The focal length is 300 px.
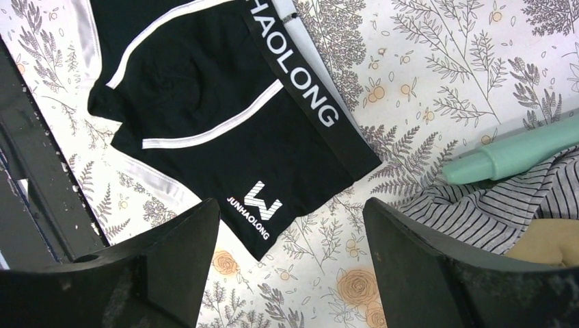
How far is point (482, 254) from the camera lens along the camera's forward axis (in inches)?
3.07

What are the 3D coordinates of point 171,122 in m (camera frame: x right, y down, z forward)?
(-0.116, -0.040, 0.290)

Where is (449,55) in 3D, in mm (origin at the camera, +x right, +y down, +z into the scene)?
(144, -98, 264)

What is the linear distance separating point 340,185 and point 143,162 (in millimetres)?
202

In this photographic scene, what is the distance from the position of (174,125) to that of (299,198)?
142mm

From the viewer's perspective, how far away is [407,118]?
275 mm

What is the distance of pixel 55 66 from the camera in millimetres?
303

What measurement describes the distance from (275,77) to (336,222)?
0.501ft

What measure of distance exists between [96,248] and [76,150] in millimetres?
109

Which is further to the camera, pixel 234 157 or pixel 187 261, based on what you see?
pixel 234 157

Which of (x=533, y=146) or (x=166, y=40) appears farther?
(x=166, y=40)

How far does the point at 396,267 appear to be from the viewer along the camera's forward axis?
10.3 centimetres

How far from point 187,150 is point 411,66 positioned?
0.227 meters

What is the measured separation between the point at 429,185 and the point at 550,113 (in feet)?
0.400

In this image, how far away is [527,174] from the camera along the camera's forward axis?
239mm

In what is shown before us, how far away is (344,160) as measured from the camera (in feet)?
0.909

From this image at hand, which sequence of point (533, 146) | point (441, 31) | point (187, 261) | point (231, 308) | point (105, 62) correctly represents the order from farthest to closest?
point (231, 308), point (105, 62), point (441, 31), point (533, 146), point (187, 261)

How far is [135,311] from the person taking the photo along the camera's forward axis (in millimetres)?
72

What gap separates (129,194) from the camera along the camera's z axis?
1.031ft

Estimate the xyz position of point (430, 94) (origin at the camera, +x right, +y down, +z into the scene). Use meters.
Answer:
(0.129, -0.064, 0.270)

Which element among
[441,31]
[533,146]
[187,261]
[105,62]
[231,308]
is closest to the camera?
[187,261]

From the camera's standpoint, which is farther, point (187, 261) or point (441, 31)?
point (441, 31)

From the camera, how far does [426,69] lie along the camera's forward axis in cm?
26.7
